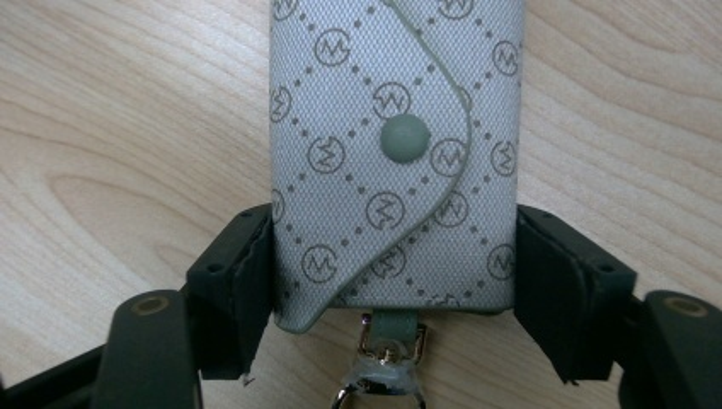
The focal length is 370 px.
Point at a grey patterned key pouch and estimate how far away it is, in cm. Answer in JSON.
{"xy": [397, 80], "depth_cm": 7.2}
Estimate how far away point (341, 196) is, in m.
0.07
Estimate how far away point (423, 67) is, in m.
0.07
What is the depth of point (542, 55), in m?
0.11
